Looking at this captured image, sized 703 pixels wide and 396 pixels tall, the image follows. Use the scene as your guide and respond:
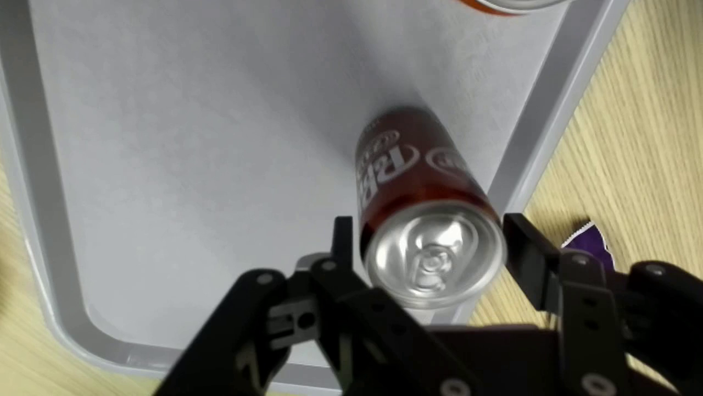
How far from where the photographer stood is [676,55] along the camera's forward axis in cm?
21.9

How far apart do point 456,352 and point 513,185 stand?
0.603 ft

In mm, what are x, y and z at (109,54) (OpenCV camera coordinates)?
(-132, -77, 216)

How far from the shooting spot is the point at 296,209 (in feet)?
0.878

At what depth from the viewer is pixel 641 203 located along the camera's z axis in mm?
268

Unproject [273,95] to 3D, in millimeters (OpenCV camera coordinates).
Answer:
(-46, -58, 228)

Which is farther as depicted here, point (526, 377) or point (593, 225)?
point (593, 225)

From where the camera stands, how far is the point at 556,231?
280 millimetres

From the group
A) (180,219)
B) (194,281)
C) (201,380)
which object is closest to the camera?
(201,380)

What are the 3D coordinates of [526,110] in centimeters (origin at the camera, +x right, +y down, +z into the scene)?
(10.0, -5.1, 23.3)

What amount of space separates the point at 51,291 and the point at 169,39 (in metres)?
0.209

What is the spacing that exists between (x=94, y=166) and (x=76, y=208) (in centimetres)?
3.7

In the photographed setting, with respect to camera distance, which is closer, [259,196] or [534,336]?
[534,336]

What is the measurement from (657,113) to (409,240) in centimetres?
19.1

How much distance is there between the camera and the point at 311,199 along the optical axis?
26.4 centimetres

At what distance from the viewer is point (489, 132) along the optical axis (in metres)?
0.241

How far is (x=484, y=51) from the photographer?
217 millimetres

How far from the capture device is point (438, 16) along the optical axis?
0.683 feet

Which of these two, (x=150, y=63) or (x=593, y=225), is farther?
(x=593, y=225)

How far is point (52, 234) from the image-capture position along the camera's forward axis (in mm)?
270

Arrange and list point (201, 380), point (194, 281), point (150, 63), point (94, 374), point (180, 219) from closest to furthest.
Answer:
point (201, 380) < point (150, 63) < point (180, 219) < point (194, 281) < point (94, 374)

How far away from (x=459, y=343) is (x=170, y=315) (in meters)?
0.286

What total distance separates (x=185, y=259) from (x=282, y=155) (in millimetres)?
111
